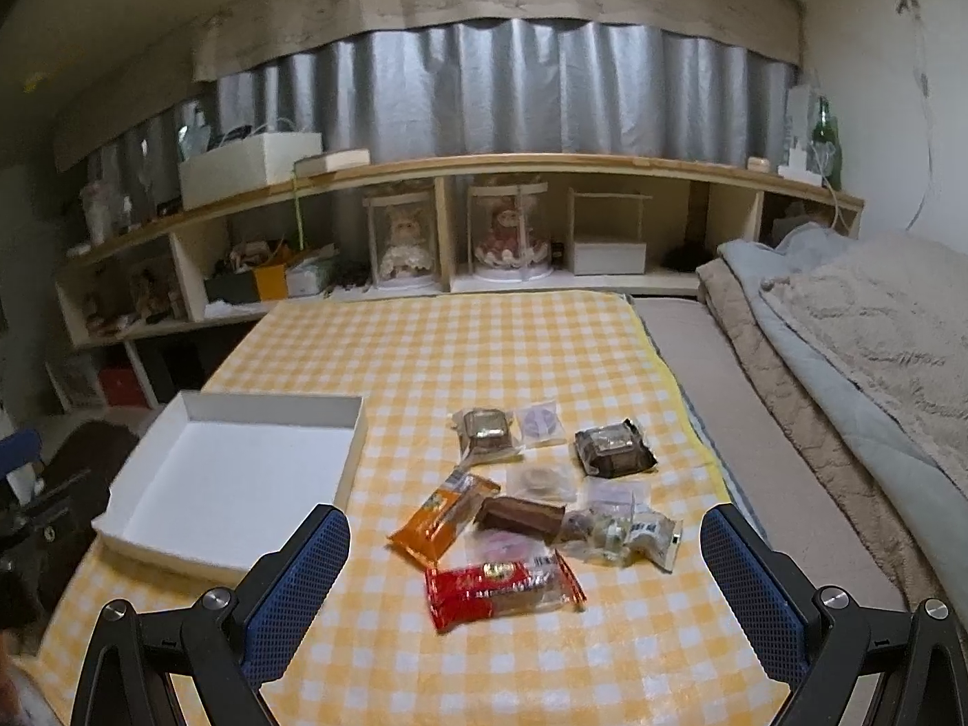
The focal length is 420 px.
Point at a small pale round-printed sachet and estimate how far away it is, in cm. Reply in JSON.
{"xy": [542, 424], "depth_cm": 55.0}
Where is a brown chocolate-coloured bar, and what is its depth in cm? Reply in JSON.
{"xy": [522, 517], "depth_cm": 41.1}
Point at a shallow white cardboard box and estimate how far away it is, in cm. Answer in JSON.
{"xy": [356, 446], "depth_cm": 48.5}
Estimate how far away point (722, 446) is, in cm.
53.1
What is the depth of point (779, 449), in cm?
52.3
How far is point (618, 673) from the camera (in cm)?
27.3
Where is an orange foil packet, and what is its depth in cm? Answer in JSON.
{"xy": [444, 517], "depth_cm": 40.2}
